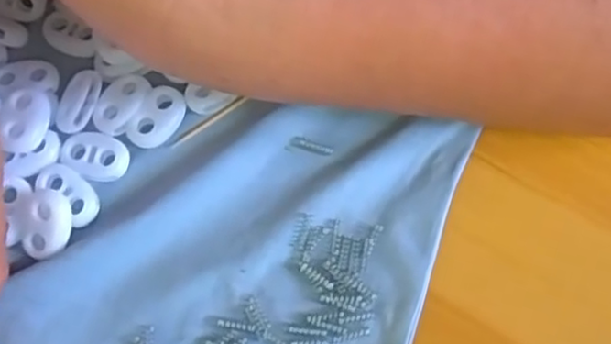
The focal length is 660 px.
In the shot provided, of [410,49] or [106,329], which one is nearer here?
[410,49]

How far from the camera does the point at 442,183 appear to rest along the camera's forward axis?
0.707 feet

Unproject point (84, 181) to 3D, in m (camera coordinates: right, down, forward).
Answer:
(-0.070, 0.003, 0.210)

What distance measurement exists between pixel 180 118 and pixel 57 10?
60 mm

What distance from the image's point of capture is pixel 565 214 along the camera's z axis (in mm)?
220

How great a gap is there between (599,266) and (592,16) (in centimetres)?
8.8

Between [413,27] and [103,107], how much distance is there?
4.20 inches

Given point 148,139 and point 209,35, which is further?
point 148,139

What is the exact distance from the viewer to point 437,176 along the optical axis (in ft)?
0.712

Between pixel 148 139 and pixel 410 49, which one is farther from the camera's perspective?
pixel 148 139

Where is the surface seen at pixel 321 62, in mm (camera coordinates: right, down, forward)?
(4, -27, 166)

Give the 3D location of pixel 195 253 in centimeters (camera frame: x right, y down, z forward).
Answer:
(-3.4, 2.5, 20.6)

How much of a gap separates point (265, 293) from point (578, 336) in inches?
3.87

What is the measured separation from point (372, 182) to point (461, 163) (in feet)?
0.099

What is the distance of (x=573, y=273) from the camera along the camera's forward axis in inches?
8.44

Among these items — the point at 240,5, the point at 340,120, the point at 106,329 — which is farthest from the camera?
the point at 340,120

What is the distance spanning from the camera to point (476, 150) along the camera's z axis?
0.222 meters

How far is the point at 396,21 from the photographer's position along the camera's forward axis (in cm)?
16.2

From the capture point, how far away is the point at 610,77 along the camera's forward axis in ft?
0.566

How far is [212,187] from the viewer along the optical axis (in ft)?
0.696

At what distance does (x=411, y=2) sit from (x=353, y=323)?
0.097m

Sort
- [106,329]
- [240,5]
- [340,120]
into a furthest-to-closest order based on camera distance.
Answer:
[340,120] > [106,329] > [240,5]

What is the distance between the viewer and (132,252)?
0.203 meters
